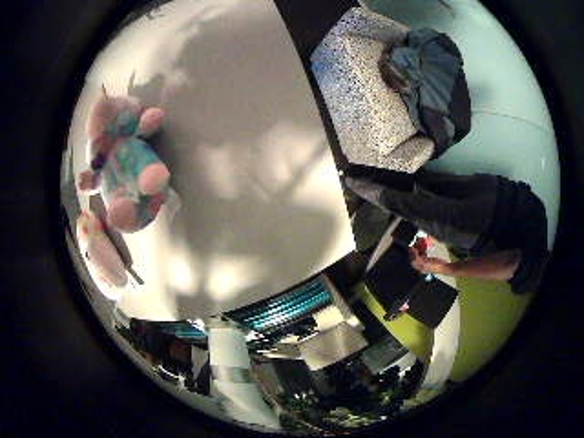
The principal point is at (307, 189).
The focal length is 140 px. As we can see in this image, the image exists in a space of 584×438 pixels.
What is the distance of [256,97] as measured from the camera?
0.120m

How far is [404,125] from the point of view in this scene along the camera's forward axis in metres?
0.655

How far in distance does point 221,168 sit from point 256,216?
0.064 m

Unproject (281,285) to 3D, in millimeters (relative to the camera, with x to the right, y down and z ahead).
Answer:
(-43, 156, 185)

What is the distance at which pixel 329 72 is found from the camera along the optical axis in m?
0.635

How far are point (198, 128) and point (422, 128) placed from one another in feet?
3.305

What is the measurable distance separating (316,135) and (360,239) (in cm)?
144.6

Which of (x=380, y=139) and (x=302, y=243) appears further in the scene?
(x=380, y=139)

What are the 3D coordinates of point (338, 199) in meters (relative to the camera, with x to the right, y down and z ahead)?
(0.040, 0.019, 0.186)

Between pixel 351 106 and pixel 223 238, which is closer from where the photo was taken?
pixel 223 238

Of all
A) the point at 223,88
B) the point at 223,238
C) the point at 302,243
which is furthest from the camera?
the point at 302,243

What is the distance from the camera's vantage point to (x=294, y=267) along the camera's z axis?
0.185 metres

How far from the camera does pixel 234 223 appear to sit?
14.0cm

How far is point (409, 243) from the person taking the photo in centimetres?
63.1

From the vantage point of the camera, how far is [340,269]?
1379 mm

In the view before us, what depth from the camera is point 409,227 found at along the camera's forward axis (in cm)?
68.7

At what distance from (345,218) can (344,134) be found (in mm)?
797

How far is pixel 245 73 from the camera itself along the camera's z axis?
0.108 m

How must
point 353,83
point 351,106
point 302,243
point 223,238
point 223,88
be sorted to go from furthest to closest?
point 351,106 → point 353,83 → point 302,243 → point 223,238 → point 223,88

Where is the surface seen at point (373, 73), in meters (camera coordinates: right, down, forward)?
(0.312, -0.550, 0.511)

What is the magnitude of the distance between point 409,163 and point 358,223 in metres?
0.883

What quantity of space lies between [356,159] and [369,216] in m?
0.695
